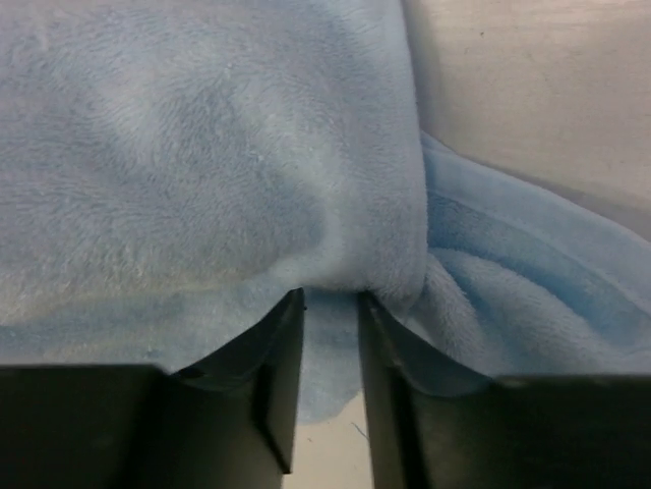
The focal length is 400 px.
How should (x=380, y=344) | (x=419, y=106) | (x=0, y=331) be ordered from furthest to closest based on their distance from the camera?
1. (x=0, y=331)
2. (x=419, y=106)
3. (x=380, y=344)

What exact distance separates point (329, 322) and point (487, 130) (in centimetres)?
8.9

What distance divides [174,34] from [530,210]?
0.443 ft

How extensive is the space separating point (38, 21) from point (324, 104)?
10.7 cm

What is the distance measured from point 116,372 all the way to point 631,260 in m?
0.14

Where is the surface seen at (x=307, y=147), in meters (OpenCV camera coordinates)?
(-0.009, -0.035, 0.136)

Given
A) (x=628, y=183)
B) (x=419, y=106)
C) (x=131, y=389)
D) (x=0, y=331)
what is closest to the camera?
(x=131, y=389)

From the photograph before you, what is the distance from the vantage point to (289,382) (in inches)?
3.91

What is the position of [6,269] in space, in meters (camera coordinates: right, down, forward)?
(-0.125, 0.007, 0.152)

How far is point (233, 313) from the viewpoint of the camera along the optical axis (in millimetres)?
165

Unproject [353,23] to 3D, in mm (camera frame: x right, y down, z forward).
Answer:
(6, -74, 130)

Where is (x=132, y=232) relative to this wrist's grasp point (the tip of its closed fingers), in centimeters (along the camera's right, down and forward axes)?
(-7.5, -2.5, 0.1)

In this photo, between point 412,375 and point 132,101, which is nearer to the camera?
point 412,375

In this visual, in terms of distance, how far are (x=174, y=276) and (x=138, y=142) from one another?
0.05 meters

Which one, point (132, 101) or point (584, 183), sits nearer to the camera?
point (584, 183)

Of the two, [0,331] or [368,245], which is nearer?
[368,245]

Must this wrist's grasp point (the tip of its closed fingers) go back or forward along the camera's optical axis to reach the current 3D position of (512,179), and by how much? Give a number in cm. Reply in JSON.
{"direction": "back", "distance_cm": 1.9}

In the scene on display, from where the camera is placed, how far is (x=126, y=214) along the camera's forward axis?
15.1 centimetres

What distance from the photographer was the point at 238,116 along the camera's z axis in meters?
0.14

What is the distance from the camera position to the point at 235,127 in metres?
0.14

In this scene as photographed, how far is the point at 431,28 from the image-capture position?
0.13 m

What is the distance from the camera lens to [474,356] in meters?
0.15

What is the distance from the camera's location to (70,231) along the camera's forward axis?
5.94 inches

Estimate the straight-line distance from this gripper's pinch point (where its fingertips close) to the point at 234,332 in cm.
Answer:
4.7

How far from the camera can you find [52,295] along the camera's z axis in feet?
0.51

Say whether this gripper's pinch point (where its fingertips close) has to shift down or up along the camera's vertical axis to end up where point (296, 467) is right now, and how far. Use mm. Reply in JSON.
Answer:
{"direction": "down", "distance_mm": 131}

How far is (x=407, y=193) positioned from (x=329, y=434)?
0.17 m
